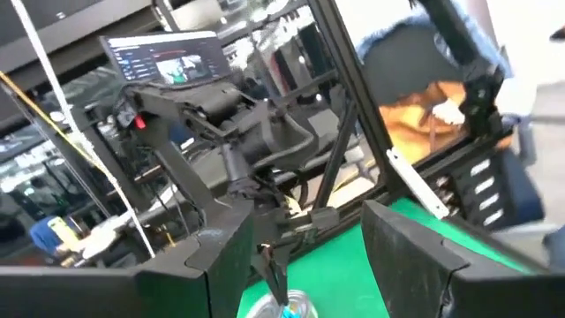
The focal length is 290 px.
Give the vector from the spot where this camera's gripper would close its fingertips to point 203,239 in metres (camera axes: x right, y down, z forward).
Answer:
(-0.030, 0.000, -0.039)

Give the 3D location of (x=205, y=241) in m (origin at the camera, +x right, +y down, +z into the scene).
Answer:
(-0.020, 0.020, 0.070)

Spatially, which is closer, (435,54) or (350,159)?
(350,159)

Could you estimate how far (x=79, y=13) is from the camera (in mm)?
2391

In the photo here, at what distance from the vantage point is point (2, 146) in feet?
9.271

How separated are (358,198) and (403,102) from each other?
29.61 inches

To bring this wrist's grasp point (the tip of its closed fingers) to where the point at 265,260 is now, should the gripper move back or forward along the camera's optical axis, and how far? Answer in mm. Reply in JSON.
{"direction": "forward", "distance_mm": 223}

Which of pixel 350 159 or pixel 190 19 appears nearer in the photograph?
pixel 350 159

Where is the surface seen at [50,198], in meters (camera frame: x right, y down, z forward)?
(-2.494, 0.388, 3.013)

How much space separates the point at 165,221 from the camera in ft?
2.953

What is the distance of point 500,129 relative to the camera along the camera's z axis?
0.595 m

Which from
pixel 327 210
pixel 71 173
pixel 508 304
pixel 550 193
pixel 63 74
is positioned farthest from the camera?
pixel 71 173

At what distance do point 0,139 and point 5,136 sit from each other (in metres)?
0.047

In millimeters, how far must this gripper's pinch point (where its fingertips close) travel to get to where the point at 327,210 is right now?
240

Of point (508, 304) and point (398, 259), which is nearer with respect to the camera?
point (508, 304)

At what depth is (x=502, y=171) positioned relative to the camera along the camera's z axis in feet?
2.000

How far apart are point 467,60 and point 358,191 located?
35.2cm

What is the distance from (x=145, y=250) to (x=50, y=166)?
1761 mm

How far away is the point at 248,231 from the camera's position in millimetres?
89

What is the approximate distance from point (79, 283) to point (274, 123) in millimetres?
272

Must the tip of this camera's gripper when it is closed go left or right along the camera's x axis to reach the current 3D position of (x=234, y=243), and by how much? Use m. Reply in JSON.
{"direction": "left", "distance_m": 0.023}

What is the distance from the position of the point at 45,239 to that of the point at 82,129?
1.629 m

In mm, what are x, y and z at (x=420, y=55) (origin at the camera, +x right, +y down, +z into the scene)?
(540, -425, 1132)

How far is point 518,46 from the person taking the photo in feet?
7.625

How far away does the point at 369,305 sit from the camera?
404mm

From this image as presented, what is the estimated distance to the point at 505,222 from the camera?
0.646 metres

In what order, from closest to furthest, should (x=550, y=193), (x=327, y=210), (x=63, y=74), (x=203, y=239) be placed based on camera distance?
(x=203, y=239), (x=327, y=210), (x=550, y=193), (x=63, y=74)
